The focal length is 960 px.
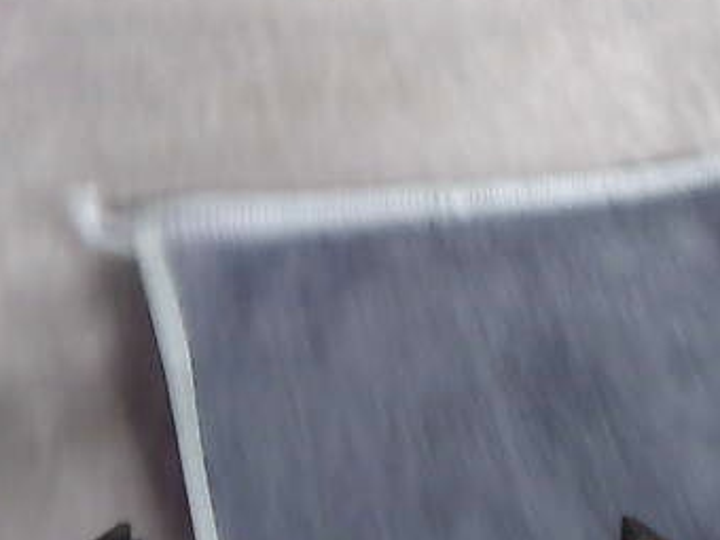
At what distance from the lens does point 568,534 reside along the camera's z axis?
26.3 cm

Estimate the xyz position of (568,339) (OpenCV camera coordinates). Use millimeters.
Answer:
(63, 21, 290)

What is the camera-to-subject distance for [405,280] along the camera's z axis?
0.270 metres

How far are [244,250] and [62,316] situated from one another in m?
0.050

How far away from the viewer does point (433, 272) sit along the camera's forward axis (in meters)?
0.276

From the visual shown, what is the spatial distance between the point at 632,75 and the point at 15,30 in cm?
21.4

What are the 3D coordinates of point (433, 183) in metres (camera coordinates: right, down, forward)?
(0.022, -0.026, 0.289)

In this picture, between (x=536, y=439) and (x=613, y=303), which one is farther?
(x=613, y=303)

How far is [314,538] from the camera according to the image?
229 mm

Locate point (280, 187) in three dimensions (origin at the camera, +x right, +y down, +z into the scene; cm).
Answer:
(-2.2, -2.2, 26.3)

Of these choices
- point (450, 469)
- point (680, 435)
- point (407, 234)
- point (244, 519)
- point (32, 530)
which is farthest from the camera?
point (680, 435)

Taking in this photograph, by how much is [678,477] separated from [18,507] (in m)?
0.192

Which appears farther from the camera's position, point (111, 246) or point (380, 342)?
point (380, 342)

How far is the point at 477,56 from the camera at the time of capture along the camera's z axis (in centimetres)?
31.8

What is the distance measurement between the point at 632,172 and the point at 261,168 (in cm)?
13.9

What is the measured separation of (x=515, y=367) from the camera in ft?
0.907

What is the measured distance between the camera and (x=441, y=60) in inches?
12.18

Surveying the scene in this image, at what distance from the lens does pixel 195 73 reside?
264 mm

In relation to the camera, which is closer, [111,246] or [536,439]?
[111,246]

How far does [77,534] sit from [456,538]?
96 mm

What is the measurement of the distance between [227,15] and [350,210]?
0.213 feet

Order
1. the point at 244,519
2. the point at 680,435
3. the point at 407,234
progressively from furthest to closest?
1. the point at 680,435
2. the point at 407,234
3. the point at 244,519

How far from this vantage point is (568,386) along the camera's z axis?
0.929 ft
